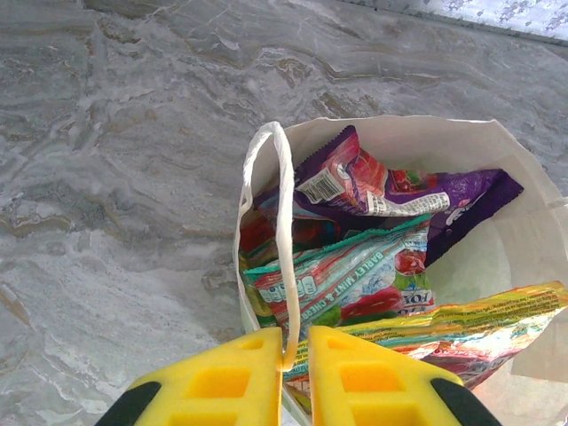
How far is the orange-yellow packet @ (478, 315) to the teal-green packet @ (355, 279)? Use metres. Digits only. 0.089
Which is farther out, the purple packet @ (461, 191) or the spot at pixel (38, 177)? spot at pixel (38, 177)
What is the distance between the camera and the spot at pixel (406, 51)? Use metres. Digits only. 0.575
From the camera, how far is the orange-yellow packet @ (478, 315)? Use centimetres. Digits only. 14.9
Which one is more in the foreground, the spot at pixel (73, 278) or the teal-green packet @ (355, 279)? teal-green packet @ (355, 279)
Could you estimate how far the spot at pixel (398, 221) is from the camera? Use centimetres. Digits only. 24.6
